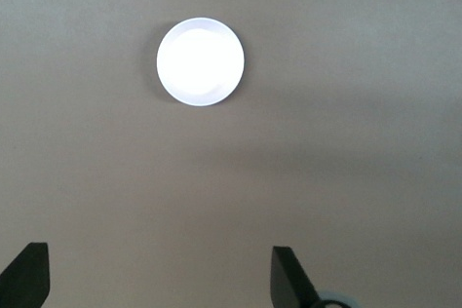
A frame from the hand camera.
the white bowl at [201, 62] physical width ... 12.2 cm
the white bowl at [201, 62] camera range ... 55.8 cm
